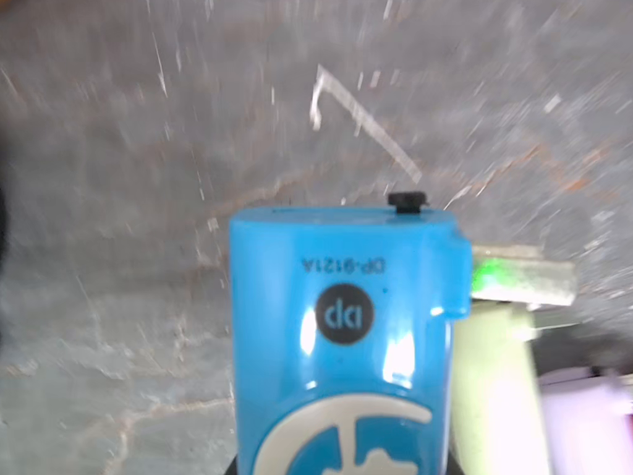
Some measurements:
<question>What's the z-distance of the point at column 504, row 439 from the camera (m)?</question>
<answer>0.162 m</answer>
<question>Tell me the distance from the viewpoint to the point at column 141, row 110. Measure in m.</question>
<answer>0.206 m</answer>
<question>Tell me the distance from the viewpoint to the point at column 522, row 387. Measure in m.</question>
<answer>0.164 m</answer>
